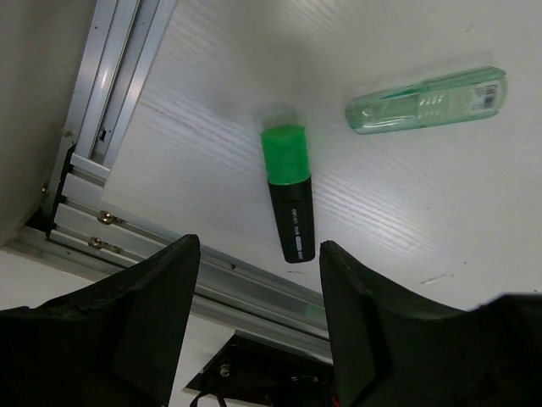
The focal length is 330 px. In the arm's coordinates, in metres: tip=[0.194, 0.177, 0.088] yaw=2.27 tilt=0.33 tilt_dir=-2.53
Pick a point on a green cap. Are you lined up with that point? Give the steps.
Green cap: pixel (284, 146)
Spot straight below the gripper: (258, 168)
Gap right in the image ≈ 0.015 m
Gap up in the image ≈ 0.021 m
Image right, in the arm's axes = (cos(yaw), sin(yaw)) = (cos(2.27), sin(2.27)) = (-0.644, 0.765)
Image up, in the arm's axes = (-sin(yaw), cos(yaw)) = (-0.765, -0.644)
Move = gap right × image right + gap up × image up = 0.015 × (-0.644, 0.765) + 0.021 × (-0.765, -0.644) = (-0.026, -0.002) m
Goal = tip + move = (0.194, 0.177) + (-0.026, -0.002) = (0.168, 0.175) m
Length of the move = √((-0.026)² + (-0.002)²) = 0.026 m
Lined up (within 0.02 m)? 0.026 ≥ 0.02, so no
